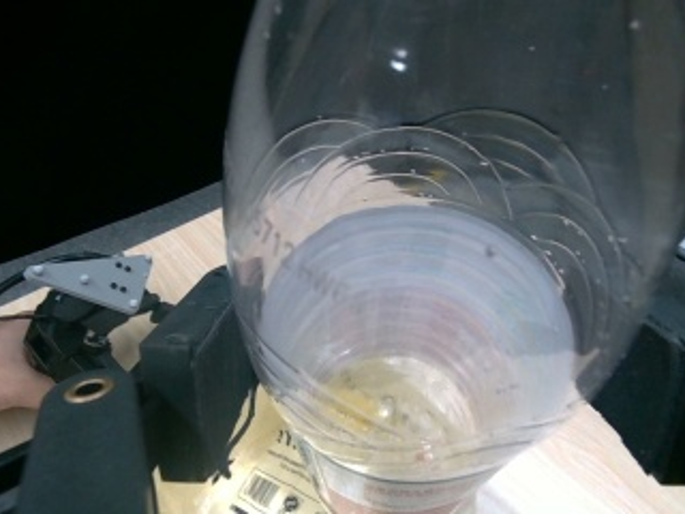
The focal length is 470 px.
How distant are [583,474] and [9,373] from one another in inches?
17.56

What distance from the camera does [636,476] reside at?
367mm

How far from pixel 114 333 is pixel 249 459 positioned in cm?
18.9

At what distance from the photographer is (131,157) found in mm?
1066

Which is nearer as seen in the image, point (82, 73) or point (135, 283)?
point (135, 283)

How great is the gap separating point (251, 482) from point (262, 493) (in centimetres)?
1.2

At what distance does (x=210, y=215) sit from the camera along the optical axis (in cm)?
59.6

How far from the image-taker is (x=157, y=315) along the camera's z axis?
1.442 ft

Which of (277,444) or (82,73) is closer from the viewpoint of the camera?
(277,444)

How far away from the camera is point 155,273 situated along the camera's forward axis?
1.717ft

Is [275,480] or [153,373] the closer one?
[153,373]

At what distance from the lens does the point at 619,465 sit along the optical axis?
37.4 cm

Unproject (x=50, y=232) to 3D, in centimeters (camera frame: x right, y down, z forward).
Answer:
(-64.3, -5.5, 106.2)

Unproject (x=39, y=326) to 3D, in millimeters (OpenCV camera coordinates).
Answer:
(-214, 49, 342)

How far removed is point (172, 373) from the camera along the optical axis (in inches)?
2.68

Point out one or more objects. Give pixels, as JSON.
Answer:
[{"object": "bottle", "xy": [465, 266]}]

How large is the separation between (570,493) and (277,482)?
0.232 m

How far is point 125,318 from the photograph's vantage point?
0.363 metres
